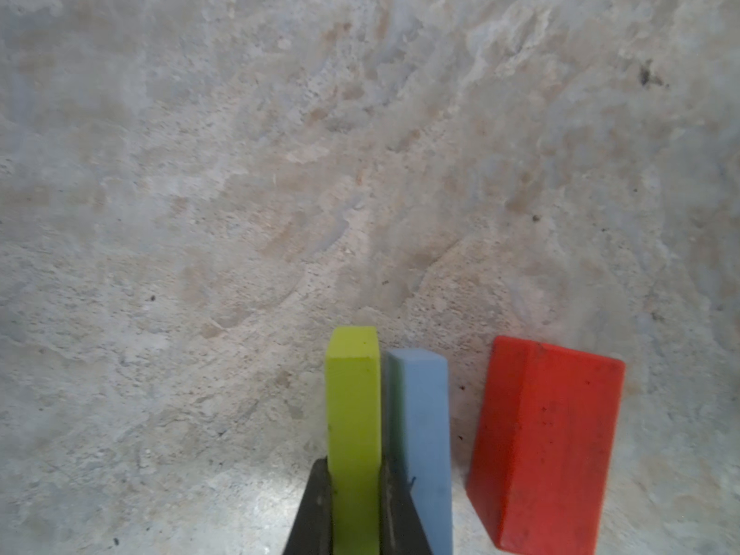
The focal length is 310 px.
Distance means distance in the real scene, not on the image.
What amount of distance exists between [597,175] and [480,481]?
0.394 ft

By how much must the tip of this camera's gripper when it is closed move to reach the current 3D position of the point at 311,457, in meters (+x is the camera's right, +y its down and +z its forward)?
(-0.019, 0.010, 0.028)

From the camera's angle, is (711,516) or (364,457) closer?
(364,457)

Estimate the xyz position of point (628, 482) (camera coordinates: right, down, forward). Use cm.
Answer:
(10.1, 7.5, 12.0)

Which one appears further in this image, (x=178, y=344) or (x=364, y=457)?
(x=178, y=344)

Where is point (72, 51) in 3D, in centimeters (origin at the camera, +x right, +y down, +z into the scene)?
(-12.5, -8.9, 13.3)

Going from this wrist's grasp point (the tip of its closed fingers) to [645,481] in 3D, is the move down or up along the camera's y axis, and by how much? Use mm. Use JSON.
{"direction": "down", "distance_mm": 18}

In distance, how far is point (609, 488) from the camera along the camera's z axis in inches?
4.72

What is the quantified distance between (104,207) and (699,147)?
241 mm

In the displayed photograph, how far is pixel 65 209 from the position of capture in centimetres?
12.6

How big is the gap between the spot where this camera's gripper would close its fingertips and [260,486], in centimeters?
5.1

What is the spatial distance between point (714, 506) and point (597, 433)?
0.080 m

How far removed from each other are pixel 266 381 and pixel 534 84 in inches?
6.15

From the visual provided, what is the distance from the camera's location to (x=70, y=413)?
0.388 ft

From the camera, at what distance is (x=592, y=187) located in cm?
13.1

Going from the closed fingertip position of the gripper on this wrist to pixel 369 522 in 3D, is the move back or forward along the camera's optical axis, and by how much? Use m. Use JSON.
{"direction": "back", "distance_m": 0.027}

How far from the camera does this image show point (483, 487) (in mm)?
105

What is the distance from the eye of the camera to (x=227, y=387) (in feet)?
0.395

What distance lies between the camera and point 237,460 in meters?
0.118

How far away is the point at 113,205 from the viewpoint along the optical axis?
0.127 m

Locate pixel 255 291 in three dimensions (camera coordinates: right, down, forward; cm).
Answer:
(-4.6, 0.6, 12.4)

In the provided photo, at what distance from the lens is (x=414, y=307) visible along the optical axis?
12.5 centimetres

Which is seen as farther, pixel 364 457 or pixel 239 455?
pixel 239 455

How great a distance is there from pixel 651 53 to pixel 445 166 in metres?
0.093

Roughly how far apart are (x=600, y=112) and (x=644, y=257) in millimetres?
57
